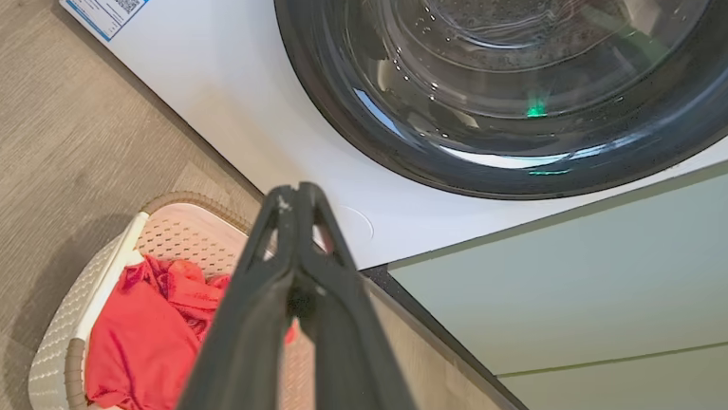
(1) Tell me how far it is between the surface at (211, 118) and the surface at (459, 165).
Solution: ~32.8 cm
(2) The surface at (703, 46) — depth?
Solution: ~43.4 cm
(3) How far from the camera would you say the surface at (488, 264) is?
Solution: ~76.6 cm
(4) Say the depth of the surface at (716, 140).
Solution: ~48.5 cm
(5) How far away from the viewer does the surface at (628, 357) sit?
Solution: ~93.5 cm
